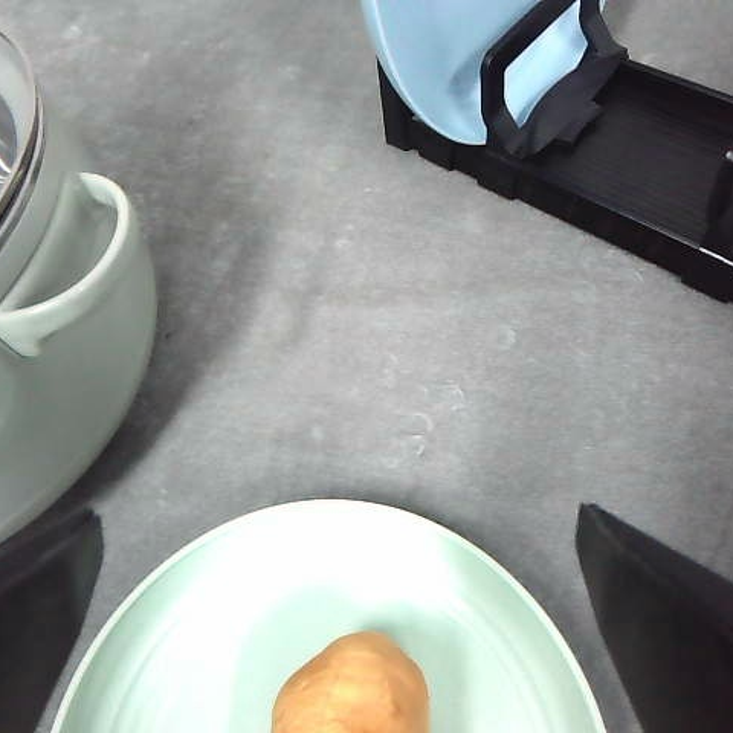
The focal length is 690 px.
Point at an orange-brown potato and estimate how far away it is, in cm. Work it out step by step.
Position in the image: (362, 686)
Endpoints: (287, 682), (425, 682)
Span in pixels = 425 − 287 = 138 px
True span ≈ 4.7 cm
Distance = focal length × true span ÷ span in pixels = 690 × 4.7 ÷ 138 = 23.5 cm
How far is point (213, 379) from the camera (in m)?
0.360
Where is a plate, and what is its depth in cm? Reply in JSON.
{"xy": [196, 655], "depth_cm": 28.3}
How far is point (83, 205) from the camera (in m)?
0.275
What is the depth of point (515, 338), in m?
0.347
